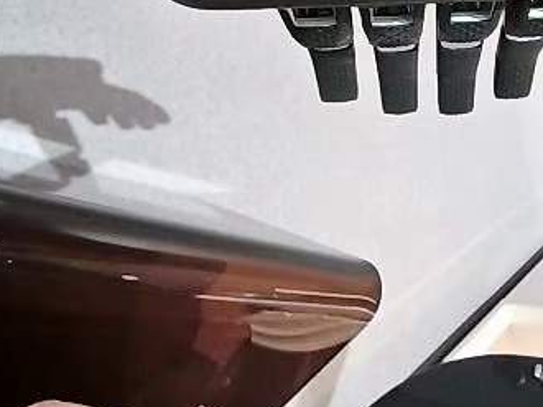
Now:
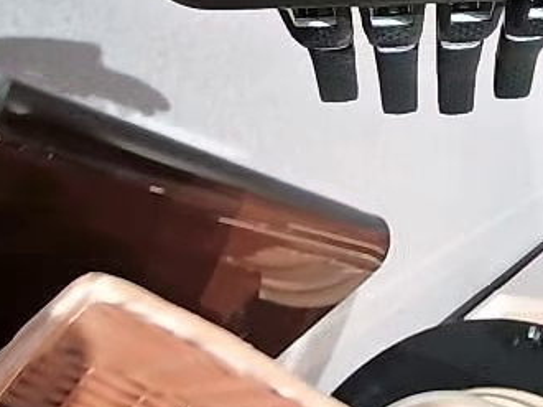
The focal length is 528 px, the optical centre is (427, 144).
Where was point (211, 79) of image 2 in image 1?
[188, 115]
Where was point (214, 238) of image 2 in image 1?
[195, 310]
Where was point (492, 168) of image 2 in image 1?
[488, 175]
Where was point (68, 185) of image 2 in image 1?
[18, 285]
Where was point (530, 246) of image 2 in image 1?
[531, 249]
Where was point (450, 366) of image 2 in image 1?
out of view
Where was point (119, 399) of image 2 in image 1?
out of view
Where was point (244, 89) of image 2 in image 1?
[224, 122]
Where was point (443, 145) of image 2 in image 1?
[436, 157]
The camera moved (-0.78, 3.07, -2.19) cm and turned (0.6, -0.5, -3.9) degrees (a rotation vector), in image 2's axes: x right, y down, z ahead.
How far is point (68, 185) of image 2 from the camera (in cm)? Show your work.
In image 1: (18, 285)
Lens distortion: small
With the camera's turn undone = (18, 285) rotated by (-0.6, 0.5, 3.9) degrees = (16, 262)
Disparity in y = 262 - 185 = 77 px
Pixels from centre = 262 - 144 = 118 px
Depth = (focal length · move down - pixels from centre · move ahead) / disparity = (528 · 3.07 - 118 · (-2.19)) / 77 = (1620.96 - (-258.42)) / 77 = 1879.38 / 77 = 24.4 cm
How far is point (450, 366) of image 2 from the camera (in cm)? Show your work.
In image 1: out of view, so can't triangulate
Depth ≈ 43.2 cm
